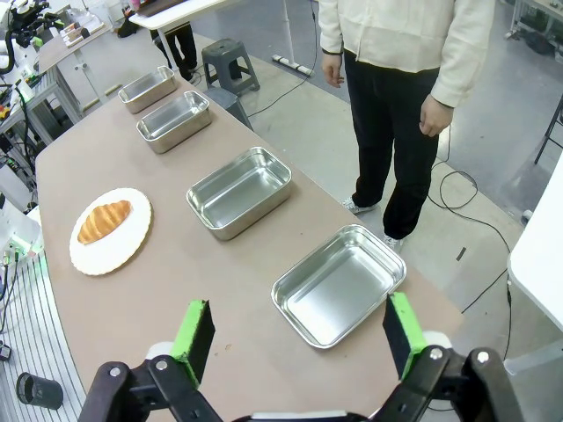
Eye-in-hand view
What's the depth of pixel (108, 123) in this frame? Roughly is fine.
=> About 89 cm.
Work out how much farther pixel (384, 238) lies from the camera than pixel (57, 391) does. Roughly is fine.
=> About 96 cm.
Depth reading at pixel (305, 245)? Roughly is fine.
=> About 55 cm.
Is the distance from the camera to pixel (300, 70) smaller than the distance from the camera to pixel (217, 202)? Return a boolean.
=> False
